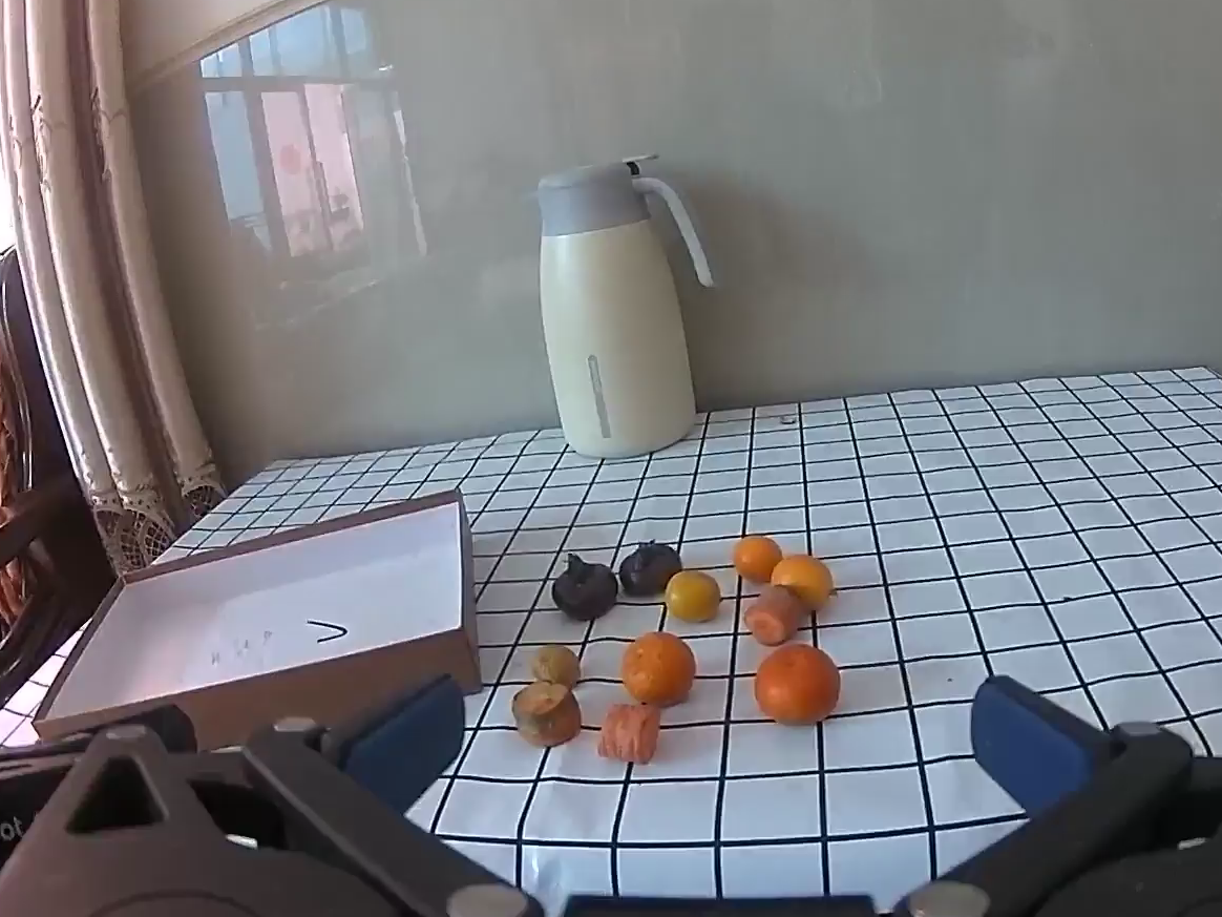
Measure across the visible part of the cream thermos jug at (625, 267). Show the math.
Actual span ≈ 26.6 cm
Edges: (618, 162), (638, 454)
Span in pixels = √((638 - 618)² + (454 - 162)²) = 293 px
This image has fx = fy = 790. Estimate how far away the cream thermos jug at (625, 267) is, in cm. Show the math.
Distance from the camera = focal length × actual span / span in pixels = 790 × 26.6 / 293 = 71.7 cm
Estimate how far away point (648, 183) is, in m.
0.648
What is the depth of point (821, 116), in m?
0.693
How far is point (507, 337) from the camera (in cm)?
80.6
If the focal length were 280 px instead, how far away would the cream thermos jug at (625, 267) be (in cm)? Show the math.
Distance from the camera = focal length × actual span / span in pixels = 280 × 26.6 / 293 = 25.4 cm
